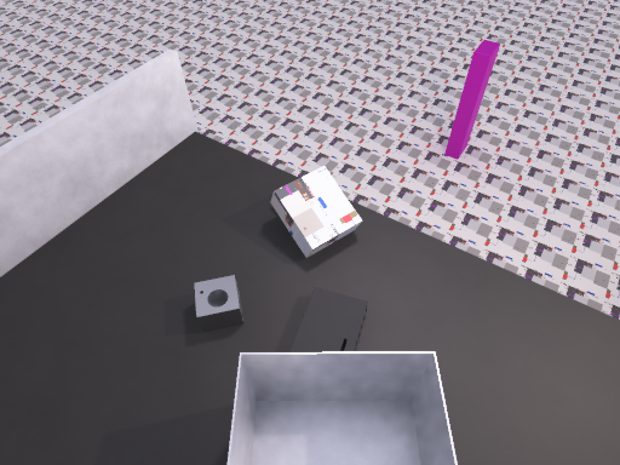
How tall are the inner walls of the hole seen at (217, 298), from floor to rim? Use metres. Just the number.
0.025

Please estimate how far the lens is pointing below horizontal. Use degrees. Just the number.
50

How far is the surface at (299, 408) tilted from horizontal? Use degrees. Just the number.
0

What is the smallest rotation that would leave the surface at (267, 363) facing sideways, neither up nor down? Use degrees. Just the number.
0

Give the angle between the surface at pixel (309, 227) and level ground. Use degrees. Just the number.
23

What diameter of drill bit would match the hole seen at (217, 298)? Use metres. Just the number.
0.029

